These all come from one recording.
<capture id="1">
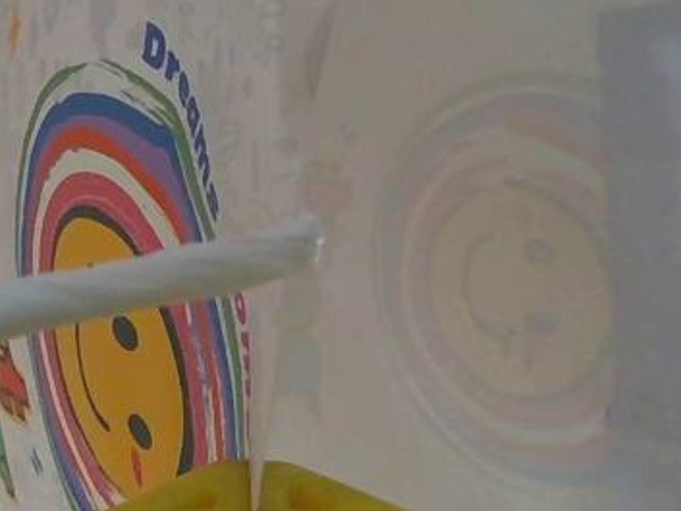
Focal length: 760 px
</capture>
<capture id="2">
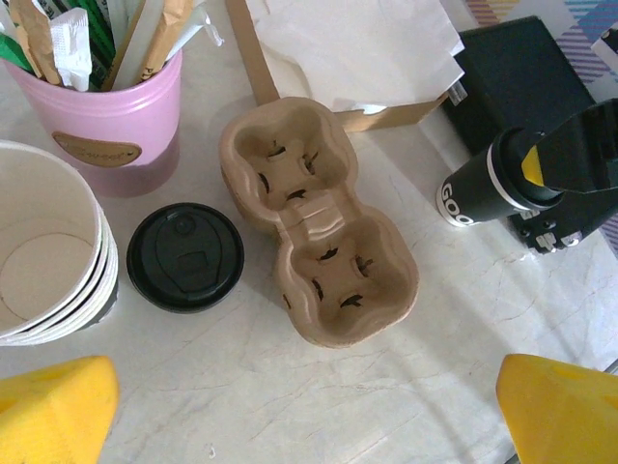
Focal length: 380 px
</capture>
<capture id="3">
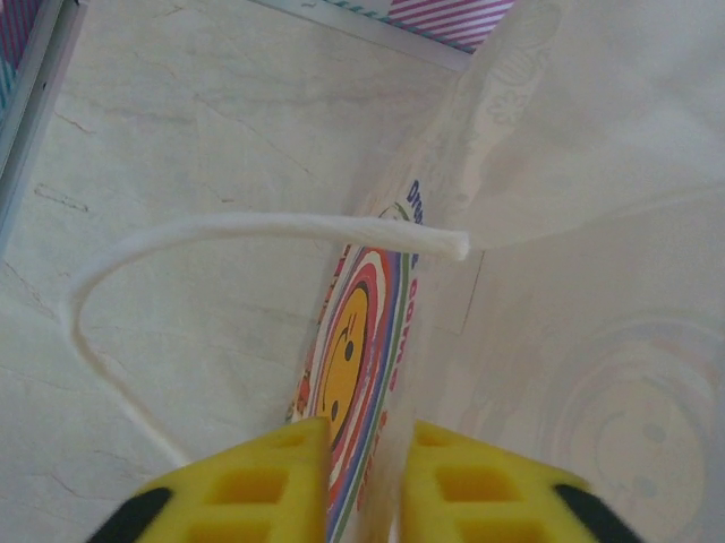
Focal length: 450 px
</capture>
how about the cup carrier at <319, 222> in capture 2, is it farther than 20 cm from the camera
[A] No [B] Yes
[B] Yes
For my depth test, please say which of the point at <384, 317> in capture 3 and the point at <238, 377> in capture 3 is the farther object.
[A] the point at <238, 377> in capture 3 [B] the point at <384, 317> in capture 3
[A] the point at <238, 377> in capture 3
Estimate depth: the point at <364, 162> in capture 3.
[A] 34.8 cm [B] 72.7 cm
[A] 34.8 cm
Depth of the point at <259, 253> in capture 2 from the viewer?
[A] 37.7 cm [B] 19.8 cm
[A] 37.7 cm
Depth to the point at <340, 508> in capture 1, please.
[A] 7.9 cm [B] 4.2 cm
[A] 7.9 cm
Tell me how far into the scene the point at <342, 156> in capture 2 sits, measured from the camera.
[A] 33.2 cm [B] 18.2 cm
[A] 33.2 cm
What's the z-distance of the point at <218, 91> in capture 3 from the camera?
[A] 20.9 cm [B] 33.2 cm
[B] 33.2 cm
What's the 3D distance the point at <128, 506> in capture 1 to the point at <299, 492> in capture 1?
1.8 cm.
